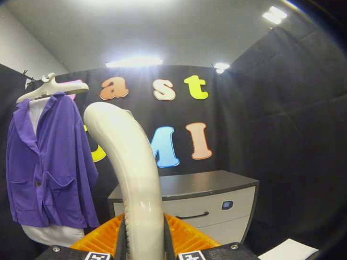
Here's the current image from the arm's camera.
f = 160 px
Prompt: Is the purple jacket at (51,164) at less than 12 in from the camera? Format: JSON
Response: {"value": false}

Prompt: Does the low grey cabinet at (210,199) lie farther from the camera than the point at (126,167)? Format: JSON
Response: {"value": true}

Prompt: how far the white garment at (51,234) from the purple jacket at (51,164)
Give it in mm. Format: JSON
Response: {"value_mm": 319}

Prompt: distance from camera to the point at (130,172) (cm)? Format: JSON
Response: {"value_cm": 11.6}

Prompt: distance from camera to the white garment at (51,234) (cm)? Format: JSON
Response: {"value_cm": 30.2}

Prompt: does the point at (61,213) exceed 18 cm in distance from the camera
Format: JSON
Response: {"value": true}

